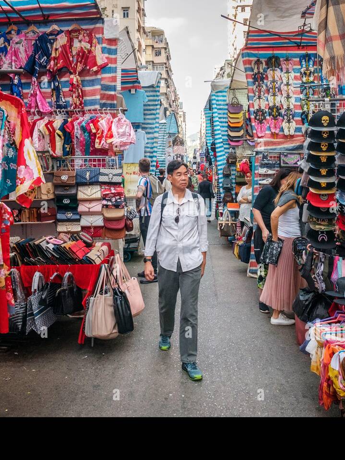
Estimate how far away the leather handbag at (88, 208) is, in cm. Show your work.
Opposite edges: (77, 207), (102, 207)
Real span ≈ 33.6 cm
Apparent span = 102 − 77 = 25 px
Focal length ≈ 410 px
Distance from the camera = focal length × real span / apparent span = 410 × 33.6 / 25 = 551.0 cm
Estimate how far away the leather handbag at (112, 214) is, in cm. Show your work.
Opposite edges: (102, 213), (124, 214)
Real span ≈ 31.1 cm
Apparent span = √((124 − 102)² + (214 − 213)²) = 22 px
Distance from the camera = focal length × real span / apparent span = 410 × 31.1 / 22 = 579.6 cm
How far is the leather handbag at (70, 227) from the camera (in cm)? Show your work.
Opposite edges: (56, 227), (80, 227)
Real span ≈ 34.2 cm
Apparent span = 80 − 56 = 24 px
Distance from the camera = focal length × real span / apparent span = 410 × 34.2 / 24 = 584.3 cm
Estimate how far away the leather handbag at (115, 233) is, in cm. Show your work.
Opposite edges: (101, 232), (126, 233)
Real span ≈ 33.9 cm
Apparent span = √((126 − 101)² + (233 − 232)²) = 25 px
Distance from the camera = focal length × real span / apparent span = 410 × 33.9 / 25 = 556.0 cm
